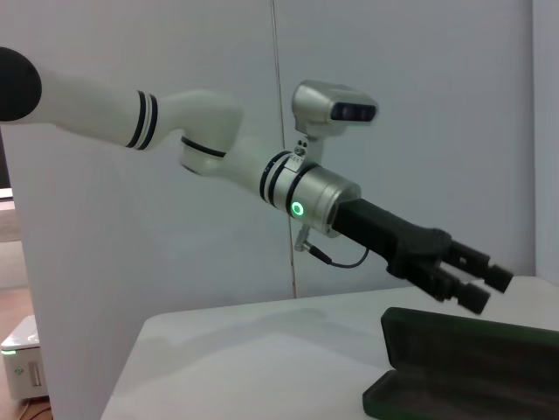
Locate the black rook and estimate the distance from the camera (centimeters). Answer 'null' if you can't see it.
null
Which is the more faraway one, the case at (472, 359) or the point at (478, 242)? Answer 'null' if you can't see it.
point at (478, 242)
